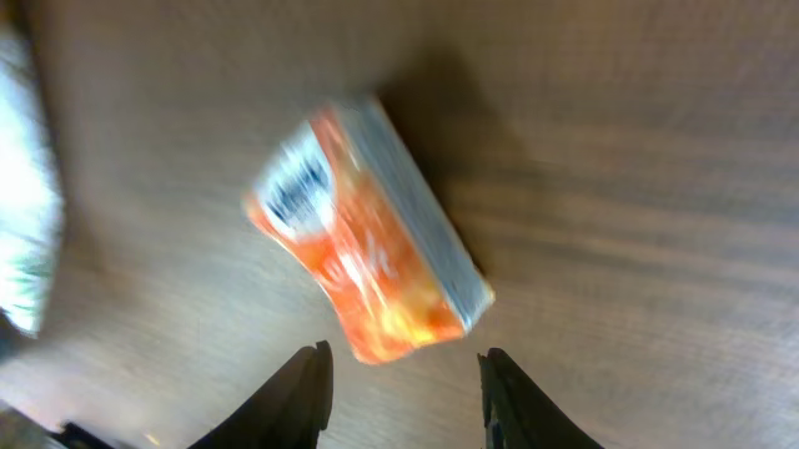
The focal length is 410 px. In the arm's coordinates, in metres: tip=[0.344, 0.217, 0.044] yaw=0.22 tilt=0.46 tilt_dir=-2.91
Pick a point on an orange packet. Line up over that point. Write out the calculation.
Orange packet: pixel (340, 200)
Going straight down, the gripper lands at: (434, 313)
Error right in the image ≈ -0.029 m
Error up in the image ≈ 0.029 m
Image right, in the arm's axes = (cos(yaw), sin(yaw)) = (cos(0.22), sin(0.22)) = (0.976, 0.218)
Image up, in the arm's axes = (-sin(yaw), cos(yaw)) = (-0.218, 0.976)
Move = error right × image right + error up × image up = -0.029 × (0.976, 0.218) + 0.029 × (-0.218, 0.976) = (-0.035, 0.022) m
Goal = tip + move = (0.344, 0.217) + (-0.035, 0.022) = (0.309, 0.239) m
Distance to move = √((-0.035)² + 0.022²) = 0.041 m
Lined up to begin with (within 0.02 m)? 0.041 ≥ 0.02, so no
